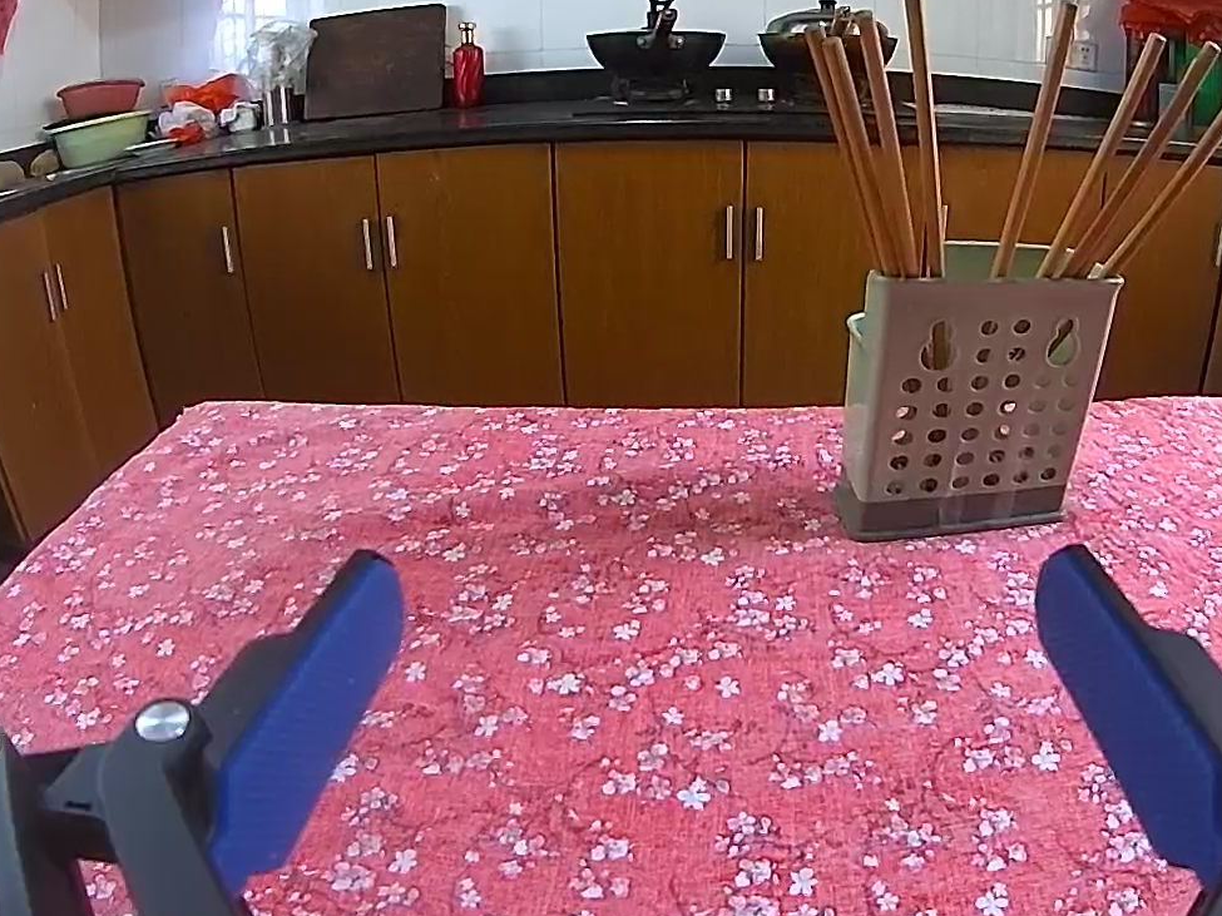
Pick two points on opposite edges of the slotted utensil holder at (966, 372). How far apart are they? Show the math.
True size ≈ 15.7 cm
Edges: (963, 530), (991, 245)
Size in the image = √((991 − 963)² + (530 − 245)²) = 286 px
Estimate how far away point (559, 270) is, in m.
1.582
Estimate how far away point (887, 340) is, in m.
0.357
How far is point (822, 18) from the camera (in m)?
1.617
